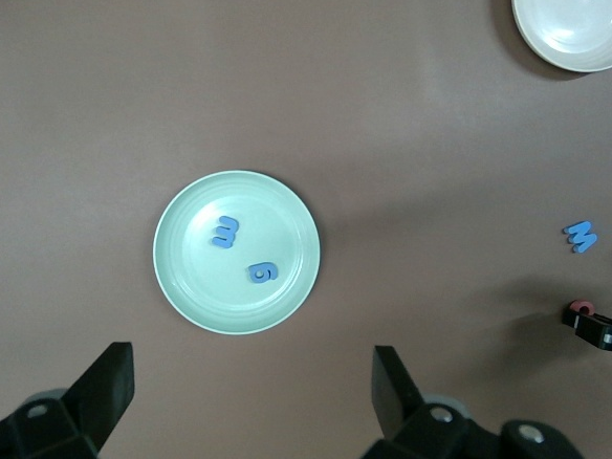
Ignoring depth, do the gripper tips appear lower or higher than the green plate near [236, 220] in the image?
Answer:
lower
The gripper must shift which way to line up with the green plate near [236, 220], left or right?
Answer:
left
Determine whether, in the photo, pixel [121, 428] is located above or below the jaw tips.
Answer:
below
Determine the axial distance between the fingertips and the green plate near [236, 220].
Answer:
13.4in
